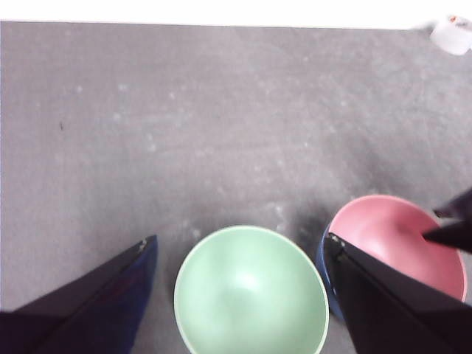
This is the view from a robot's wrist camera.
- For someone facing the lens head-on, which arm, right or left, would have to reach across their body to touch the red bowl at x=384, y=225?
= right
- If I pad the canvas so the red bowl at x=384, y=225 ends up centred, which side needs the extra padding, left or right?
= right
